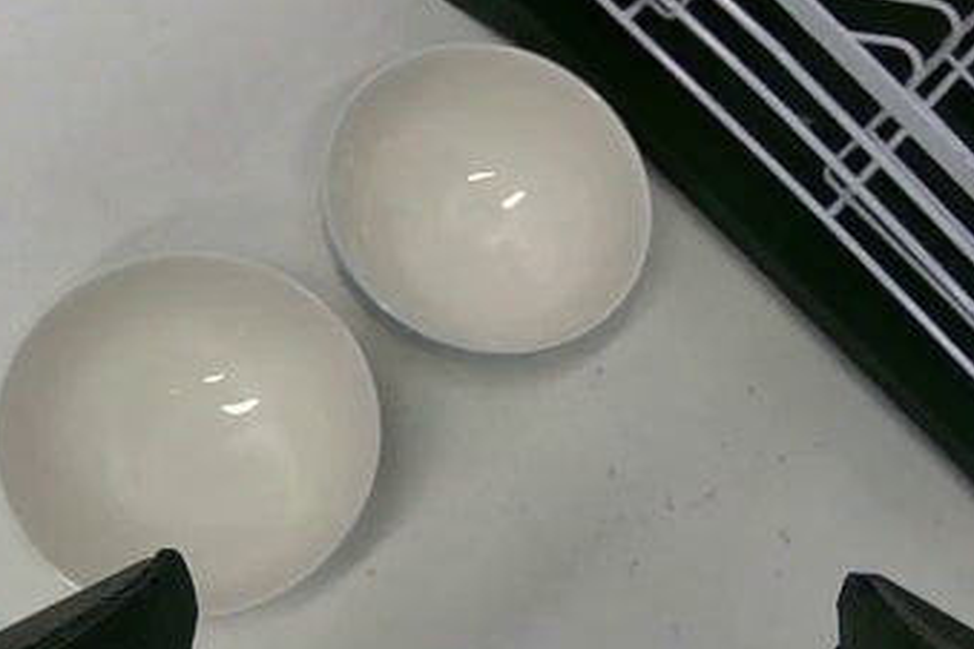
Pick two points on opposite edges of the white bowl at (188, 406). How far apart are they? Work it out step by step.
Physical span ≈ 11.6 cm
Opposite edges: (4, 388), (375, 470)
Apparent span = sqrt((375 - 4)^2 + (470 - 388)^2) = 380 px
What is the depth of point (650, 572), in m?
0.448
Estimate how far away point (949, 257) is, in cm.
45.0
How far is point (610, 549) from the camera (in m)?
0.445
